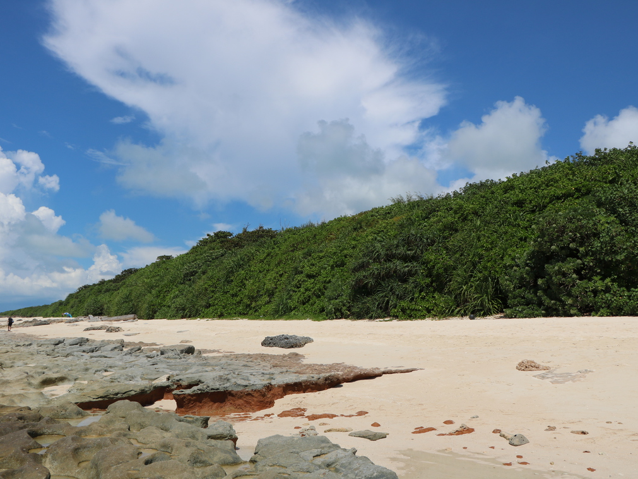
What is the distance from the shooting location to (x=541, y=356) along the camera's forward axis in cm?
622

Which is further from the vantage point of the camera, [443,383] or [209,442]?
[443,383]

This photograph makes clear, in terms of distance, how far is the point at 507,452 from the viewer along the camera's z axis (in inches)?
129

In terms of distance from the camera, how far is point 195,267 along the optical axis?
90.2ft

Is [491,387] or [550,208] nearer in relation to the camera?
[491,387]

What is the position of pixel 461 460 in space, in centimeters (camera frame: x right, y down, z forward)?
(104, 161, 314)

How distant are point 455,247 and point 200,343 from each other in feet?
25.9

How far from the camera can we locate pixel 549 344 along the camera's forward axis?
22.9ft

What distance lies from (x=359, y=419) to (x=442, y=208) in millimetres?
12875

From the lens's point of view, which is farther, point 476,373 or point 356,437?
point 476,373

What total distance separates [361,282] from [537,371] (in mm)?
9082

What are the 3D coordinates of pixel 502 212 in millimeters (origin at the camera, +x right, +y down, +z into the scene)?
(5854, -871, 13728)

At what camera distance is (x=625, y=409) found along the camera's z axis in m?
3.89

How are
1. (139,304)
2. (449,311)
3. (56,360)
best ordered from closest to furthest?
(56,360) < (449,311) < (139,304)

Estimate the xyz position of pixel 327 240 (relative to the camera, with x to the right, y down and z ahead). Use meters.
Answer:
(0.41, 0.05, 20.18)

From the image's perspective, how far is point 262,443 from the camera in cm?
348

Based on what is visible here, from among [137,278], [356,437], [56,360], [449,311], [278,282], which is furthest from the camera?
[137,278]

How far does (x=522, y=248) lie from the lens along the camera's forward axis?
11717 millimetres

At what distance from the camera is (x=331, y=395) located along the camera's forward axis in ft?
17.7

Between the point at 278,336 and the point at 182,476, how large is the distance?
275 inches

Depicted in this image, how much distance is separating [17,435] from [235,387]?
2253 millimetres

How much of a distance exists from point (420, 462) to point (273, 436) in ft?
3.98

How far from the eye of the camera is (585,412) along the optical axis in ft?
13.0
